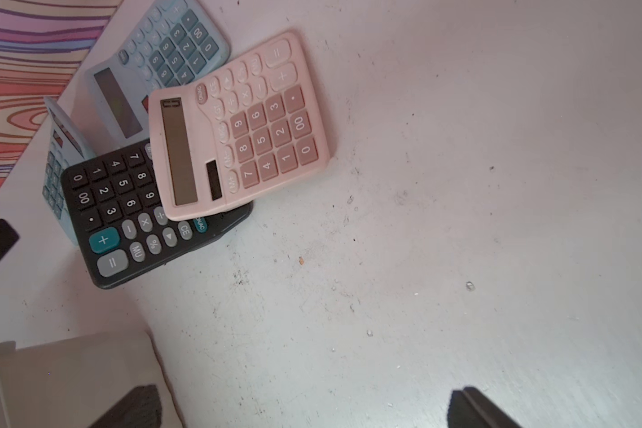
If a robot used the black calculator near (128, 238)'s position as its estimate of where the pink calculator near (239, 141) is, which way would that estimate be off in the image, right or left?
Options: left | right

left

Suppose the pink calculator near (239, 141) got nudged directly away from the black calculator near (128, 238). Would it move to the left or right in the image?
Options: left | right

right

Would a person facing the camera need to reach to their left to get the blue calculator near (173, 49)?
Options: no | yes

no

